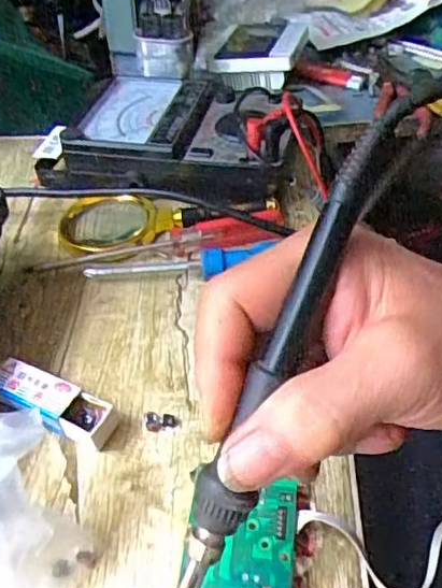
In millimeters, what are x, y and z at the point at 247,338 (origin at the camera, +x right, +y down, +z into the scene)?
(9, 15, 201)

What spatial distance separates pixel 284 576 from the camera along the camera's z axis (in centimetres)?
24.3

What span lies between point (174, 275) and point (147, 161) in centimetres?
9.4

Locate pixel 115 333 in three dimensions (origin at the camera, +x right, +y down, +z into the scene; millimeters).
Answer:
(-62, 24, 360)

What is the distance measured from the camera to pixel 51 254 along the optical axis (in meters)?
0.420

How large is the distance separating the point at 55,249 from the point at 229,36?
365mm

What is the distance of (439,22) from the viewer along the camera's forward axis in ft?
2.268

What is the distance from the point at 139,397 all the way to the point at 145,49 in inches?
14.08

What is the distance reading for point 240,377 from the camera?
20.1cm

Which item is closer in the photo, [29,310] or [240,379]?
[240,379]

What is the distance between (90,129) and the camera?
47.2 cm

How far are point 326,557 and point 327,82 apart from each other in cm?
50.2

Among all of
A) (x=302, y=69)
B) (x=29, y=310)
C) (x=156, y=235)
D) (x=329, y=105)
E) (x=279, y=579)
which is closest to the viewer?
(x=279, y=579)

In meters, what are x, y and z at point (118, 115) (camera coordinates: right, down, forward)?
(-0.080, -0.139, 0.483)

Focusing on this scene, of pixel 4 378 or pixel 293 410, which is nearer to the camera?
pixel 293 410

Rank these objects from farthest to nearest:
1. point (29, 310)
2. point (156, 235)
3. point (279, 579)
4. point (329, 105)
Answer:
point (329, 105), point (156, 235), point (29, 310), point (279, 579)

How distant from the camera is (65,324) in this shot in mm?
371

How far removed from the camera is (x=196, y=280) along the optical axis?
0.391 meters

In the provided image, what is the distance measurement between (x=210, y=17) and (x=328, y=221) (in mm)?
574

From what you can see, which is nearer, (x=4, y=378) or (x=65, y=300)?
(x=4, y=378)

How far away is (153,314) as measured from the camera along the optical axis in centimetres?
37.3

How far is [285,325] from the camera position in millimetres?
201

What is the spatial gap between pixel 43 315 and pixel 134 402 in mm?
96
